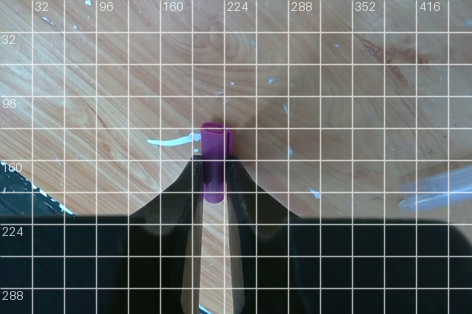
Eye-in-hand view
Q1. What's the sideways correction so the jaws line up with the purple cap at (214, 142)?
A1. 0.004m right, approximately.

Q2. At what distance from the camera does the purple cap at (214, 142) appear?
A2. Roughly 0.135m from the viewpoint.

